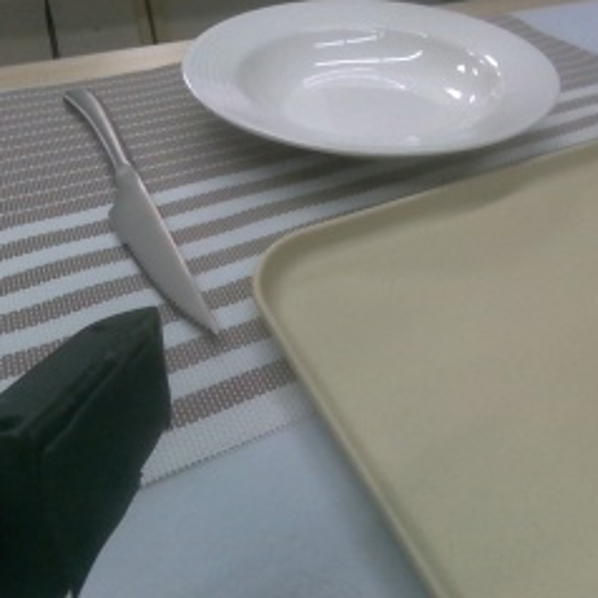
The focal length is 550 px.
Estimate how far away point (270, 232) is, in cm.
24.8
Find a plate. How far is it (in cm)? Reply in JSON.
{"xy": [370, 71], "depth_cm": 36.4}
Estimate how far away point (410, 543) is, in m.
0.143
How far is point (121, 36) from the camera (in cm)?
128.7
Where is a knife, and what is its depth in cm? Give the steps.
Location: (146, 227)
Edge pixels: (113, 228), (156, 206)
Size in pixels = sqrt((156 - 113)^2 + (228 - 206)^2) = 48 px
Physical size ≈ 2.1 cm
Depth = focal length * physical size / size in pixels = 550 * 2.1 / 48 = 24.1 cm
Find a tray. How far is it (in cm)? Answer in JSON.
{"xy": [571, 322], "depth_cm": 21.6}
